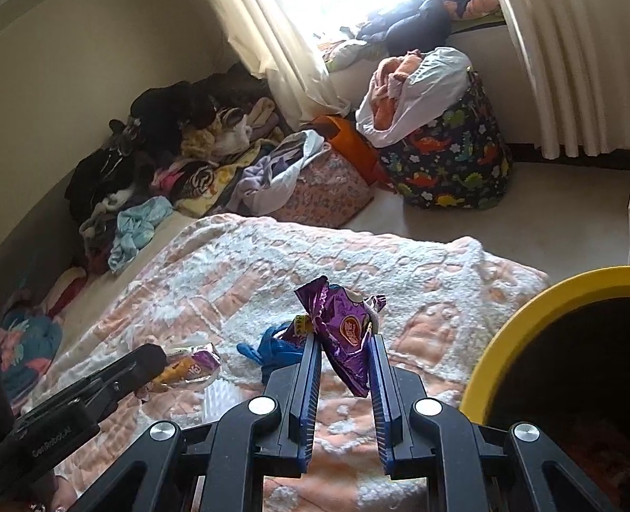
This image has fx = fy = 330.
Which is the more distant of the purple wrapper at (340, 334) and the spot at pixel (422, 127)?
The spot at pixel (422, 127).
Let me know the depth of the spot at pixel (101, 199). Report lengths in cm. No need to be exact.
150 cm.
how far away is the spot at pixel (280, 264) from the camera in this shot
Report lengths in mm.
474 mm.
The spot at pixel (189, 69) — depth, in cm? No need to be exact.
213 cm.
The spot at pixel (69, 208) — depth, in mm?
1544 mm.
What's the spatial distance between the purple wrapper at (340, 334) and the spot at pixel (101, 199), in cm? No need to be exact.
186 cm.
